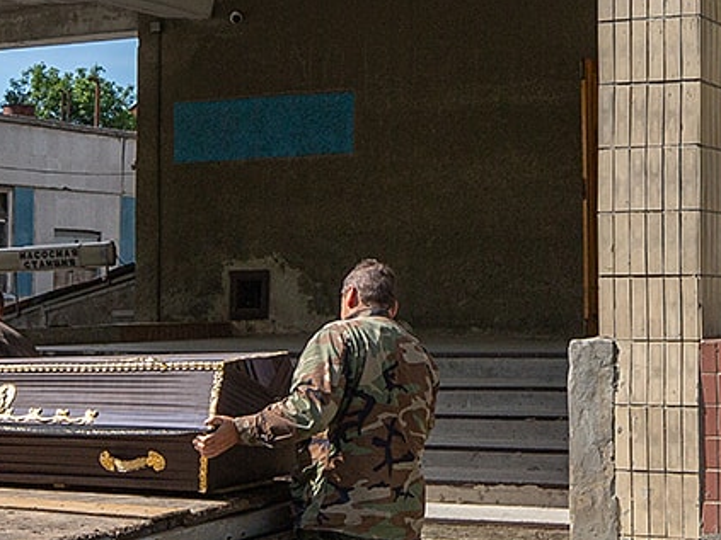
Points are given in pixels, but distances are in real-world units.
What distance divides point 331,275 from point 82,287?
6.11m

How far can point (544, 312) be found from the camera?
45.3ft

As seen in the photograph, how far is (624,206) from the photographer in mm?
7923

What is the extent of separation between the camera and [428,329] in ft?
46.5

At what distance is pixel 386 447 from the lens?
5.92m

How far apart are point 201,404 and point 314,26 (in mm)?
9101

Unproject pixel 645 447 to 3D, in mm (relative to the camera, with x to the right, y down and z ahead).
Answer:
(1183, 749, 7901)

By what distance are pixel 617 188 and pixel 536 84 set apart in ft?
19.9

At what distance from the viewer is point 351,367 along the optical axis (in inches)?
231

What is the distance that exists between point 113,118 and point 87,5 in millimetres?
42710

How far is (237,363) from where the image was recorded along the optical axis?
6043 millimetres

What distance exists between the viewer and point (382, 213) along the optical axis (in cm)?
1436

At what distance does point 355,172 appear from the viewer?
47.4 ft

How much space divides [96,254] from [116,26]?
329cm

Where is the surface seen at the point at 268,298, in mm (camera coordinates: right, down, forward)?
(-747, 234, 14765)

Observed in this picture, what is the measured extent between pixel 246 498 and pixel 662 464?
8.47ft

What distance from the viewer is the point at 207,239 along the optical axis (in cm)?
1506

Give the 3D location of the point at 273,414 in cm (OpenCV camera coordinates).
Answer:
(-27, 45, 567)

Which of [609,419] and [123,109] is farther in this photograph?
[123,109]
